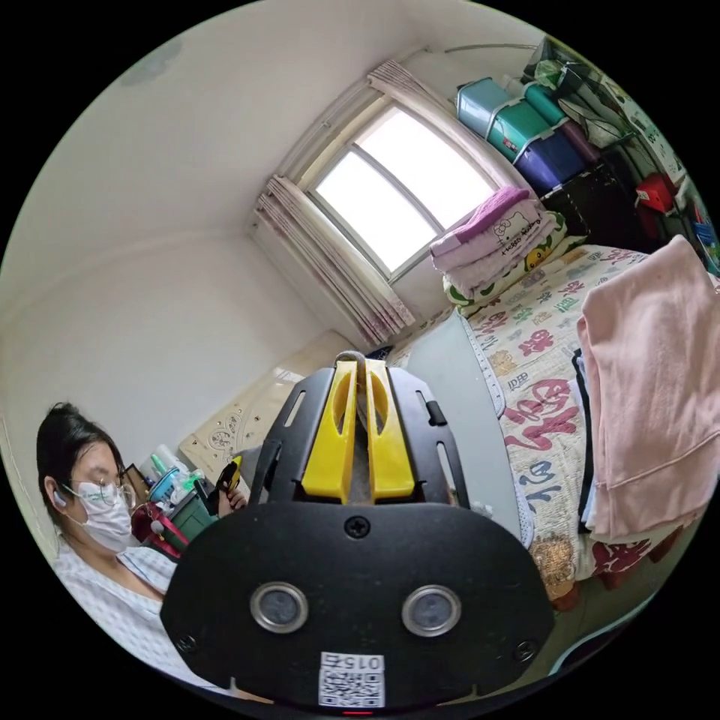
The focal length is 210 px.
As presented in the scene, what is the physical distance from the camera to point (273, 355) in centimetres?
210.5

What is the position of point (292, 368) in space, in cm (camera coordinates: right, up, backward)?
(-70.0, -4.3, -213.7)

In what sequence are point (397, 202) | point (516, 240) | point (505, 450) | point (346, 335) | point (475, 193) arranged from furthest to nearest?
point (346, 335)
point (397, 202)
point (475, 193)
point (516, 240)
point (505, 450)

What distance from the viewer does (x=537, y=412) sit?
0.482m

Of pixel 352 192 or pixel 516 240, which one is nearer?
pixel 516 240

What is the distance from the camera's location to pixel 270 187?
2.098 m

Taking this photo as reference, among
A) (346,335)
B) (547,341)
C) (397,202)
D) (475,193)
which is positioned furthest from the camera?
(346,335)

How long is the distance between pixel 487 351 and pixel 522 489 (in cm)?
74.0

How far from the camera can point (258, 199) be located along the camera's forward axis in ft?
7.357

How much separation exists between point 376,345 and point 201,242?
107.77 inches

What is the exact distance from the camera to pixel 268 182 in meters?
2.096

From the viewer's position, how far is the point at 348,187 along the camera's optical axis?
2.088 meters

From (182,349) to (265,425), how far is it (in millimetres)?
1027

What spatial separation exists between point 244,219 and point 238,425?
9.486 ft

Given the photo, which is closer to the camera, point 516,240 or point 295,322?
point 516,240

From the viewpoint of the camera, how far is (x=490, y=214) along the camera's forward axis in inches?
40.71

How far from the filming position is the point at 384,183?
1.915 m

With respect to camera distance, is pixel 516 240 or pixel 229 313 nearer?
pixel 516 240

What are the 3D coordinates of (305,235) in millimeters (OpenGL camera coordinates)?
(-657, 1577, -2262)

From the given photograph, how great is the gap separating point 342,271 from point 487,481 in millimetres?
2375

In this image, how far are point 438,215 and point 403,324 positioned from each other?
1.297m

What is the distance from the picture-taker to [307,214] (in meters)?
2.118

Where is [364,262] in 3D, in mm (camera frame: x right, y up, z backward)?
(60, 1116, -2177)
